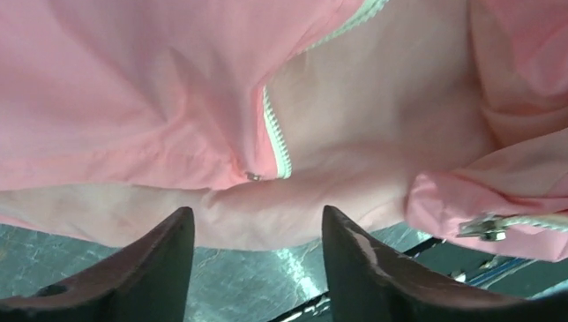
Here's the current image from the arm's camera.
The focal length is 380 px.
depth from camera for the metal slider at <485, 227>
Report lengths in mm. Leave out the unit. 168
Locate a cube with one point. not in this picture
